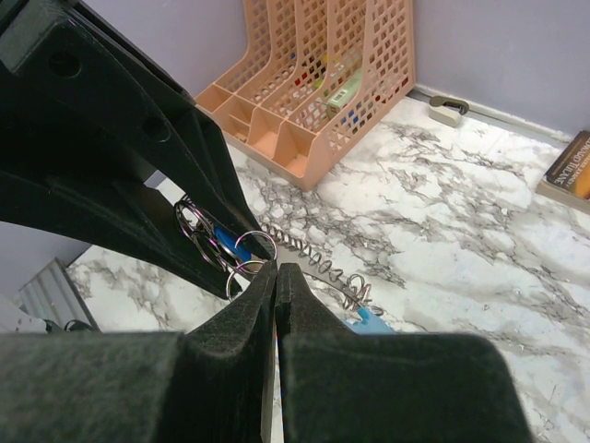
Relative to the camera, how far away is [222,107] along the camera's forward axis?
2.371ft

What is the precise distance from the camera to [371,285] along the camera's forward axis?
0.52m

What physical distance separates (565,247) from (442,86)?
36.6 cm

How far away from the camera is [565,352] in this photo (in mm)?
412

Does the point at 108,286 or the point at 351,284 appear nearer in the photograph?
the point at 351,284

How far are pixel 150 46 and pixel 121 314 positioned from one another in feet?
1.64

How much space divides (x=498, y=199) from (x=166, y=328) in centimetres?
55.5

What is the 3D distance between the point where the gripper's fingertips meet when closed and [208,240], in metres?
0.04

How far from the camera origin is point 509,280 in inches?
18.57

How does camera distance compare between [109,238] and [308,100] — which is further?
[308,100]

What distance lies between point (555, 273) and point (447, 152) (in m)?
0.25

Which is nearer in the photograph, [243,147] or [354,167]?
[354,167]

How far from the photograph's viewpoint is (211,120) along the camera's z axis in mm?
185

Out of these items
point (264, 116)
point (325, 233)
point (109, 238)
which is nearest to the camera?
point (109, 238)

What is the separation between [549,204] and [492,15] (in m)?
0.29

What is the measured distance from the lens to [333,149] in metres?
0.64

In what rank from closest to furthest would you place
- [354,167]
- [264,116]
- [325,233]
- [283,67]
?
[325,233] → [354,167] → [264,116] → [283,67]

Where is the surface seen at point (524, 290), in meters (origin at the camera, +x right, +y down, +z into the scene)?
(0.291, 0.086, 0.460)

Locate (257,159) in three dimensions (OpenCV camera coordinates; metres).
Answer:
(-0.077, -0.127, 0.720)

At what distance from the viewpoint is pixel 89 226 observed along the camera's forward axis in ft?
0.45

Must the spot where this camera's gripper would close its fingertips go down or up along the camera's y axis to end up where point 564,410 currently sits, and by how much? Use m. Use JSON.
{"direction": "down", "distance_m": 0.182}

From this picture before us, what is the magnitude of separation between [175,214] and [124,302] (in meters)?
0.56

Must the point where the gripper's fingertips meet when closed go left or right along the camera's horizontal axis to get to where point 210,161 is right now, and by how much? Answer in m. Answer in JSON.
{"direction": "left", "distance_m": 0.031}

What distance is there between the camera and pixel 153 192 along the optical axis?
18.7cm

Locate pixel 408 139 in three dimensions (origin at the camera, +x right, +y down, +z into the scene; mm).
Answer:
(201, -149, 649)

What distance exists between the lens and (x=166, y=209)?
0.18 meters

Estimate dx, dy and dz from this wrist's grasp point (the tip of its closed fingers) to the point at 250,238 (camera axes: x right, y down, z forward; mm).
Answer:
(-14, -12, 10)
